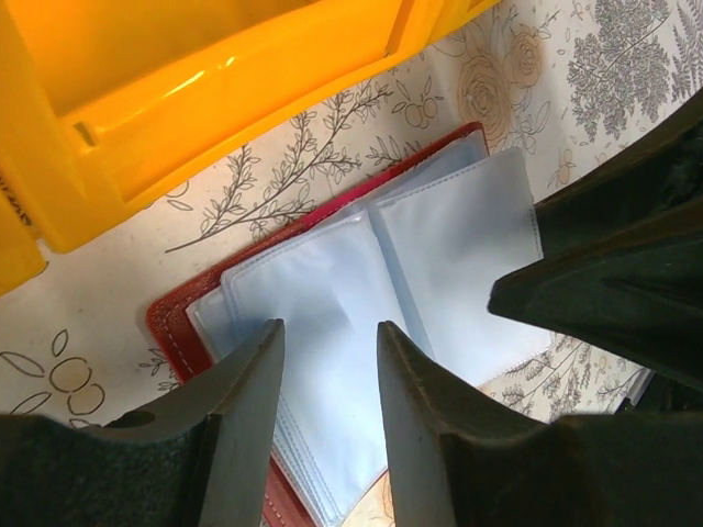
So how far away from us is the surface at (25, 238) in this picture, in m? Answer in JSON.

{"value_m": 0.080}

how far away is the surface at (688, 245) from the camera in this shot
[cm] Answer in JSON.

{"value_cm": 13.3}

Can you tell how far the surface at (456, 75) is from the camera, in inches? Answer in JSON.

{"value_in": 8.1}

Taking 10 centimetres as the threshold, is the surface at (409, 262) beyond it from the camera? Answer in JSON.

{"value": true}

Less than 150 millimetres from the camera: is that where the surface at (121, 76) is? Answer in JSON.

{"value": true}

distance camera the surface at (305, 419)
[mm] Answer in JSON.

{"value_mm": 160}

